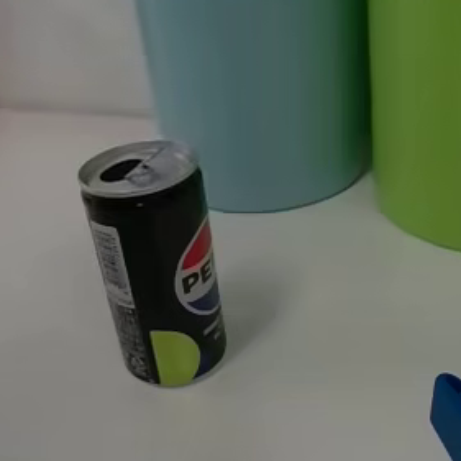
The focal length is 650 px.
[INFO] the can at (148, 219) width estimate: 4.8 cm.
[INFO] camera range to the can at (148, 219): 25.8 cm.
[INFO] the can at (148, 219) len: 11.3 cm.
